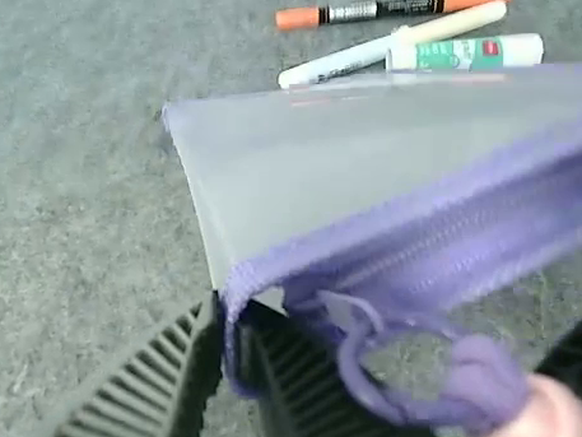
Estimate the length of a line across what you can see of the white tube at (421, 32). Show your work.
Physical span ≈ 14.2 cm
Endpoints: (280, 83), (504, 4)
Apparent span = √((504 − 280)² + (83 − 4)²) = 238 px
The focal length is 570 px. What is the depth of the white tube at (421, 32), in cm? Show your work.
Depth = focal length × physical span / apparent span = 570 × 14.2 / 238 = 34.0 cm
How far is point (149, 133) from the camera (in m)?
0.317
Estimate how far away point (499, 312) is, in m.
0.260
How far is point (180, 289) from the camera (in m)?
0.272
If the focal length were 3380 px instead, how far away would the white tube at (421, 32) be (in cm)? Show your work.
Depth = focal length × physical span / apparent span = 3380 × 14.2 / 238 = 201.7 cm
